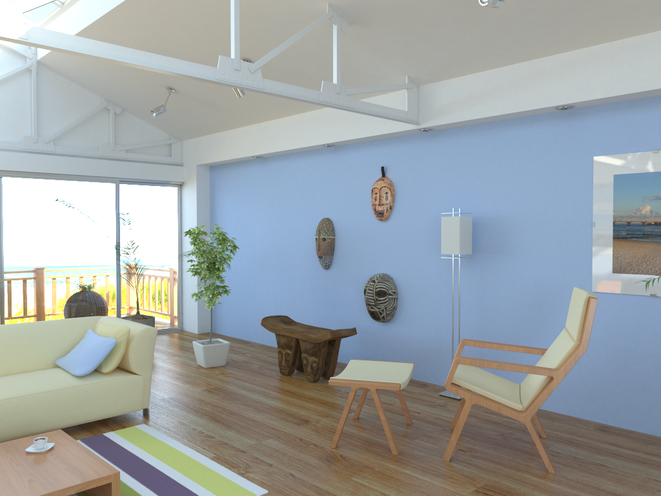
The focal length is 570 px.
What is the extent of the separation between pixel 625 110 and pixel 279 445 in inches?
124

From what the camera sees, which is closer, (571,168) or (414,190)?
(571,168)

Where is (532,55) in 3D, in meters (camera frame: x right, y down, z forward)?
(1.42, -1.35, 4.02)

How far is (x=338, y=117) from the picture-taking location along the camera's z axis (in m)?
5.51

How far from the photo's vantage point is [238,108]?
619cm

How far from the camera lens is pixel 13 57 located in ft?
20.6

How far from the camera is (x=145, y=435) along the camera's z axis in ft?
12.2

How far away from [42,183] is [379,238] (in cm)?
394

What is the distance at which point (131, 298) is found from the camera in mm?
7294

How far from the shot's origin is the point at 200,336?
7.28 meters

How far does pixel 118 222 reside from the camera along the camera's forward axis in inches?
279

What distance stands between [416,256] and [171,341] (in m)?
3.45

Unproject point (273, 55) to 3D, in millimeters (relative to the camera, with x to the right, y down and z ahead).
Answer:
(-373, -1257, 3734)

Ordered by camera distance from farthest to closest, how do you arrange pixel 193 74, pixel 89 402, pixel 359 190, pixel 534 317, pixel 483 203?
1. pixel 359 190
2. pixel 483 203
3. pixel 534 317
4. pixel 89 402
5. pixel 193 74

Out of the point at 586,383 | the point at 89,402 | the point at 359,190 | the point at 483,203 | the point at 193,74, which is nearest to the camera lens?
the point at 193,74

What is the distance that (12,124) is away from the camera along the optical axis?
6.30 m

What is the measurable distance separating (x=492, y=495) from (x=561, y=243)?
6.56 feet

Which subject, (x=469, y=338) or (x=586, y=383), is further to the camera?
(x=469, y=338)

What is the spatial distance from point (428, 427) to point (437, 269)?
1495 millimetres

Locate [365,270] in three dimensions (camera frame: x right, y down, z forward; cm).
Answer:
(34, 22, 557)

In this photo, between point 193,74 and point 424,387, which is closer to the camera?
point 193,74

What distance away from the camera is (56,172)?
6.52 metres

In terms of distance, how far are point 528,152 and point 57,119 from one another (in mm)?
5239
